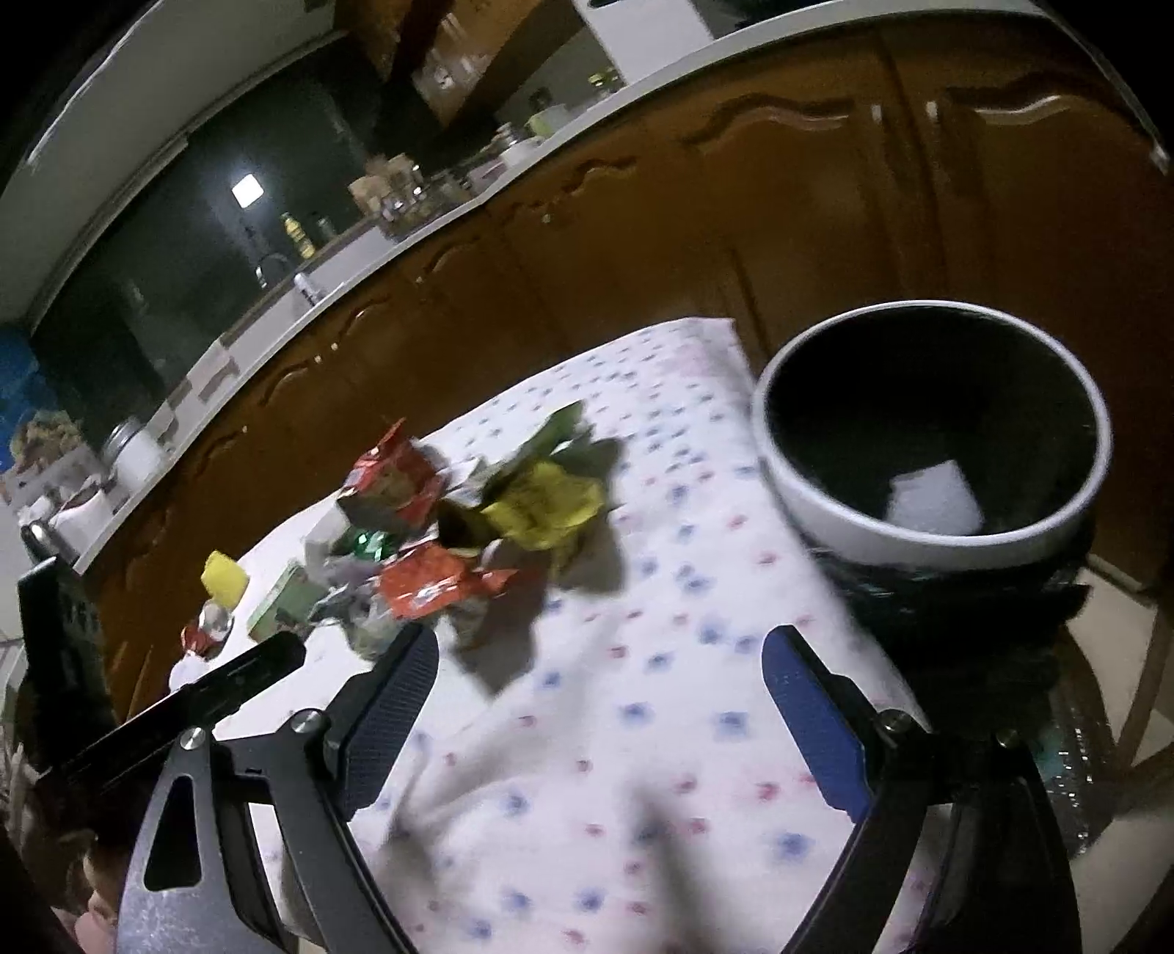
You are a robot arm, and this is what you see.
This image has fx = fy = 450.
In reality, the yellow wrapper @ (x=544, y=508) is 42 mm wide.
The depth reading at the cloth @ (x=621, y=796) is 144 mm.
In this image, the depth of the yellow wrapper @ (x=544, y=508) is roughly 226 mm.
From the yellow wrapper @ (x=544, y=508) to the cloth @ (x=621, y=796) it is 140 mm.
